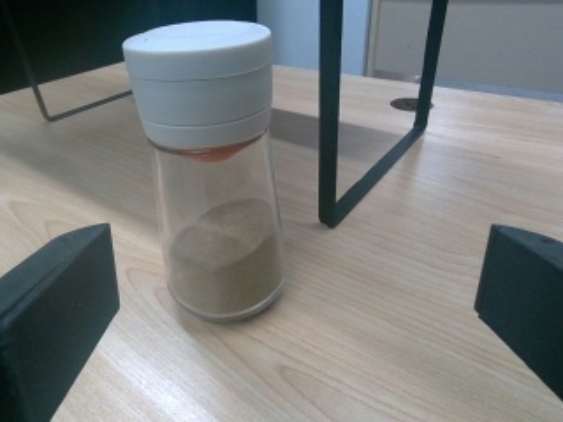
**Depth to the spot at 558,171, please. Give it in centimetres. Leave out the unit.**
31.7

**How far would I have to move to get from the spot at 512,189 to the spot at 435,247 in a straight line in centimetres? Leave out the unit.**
10.5

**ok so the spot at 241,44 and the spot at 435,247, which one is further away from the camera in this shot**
spot at 435,247

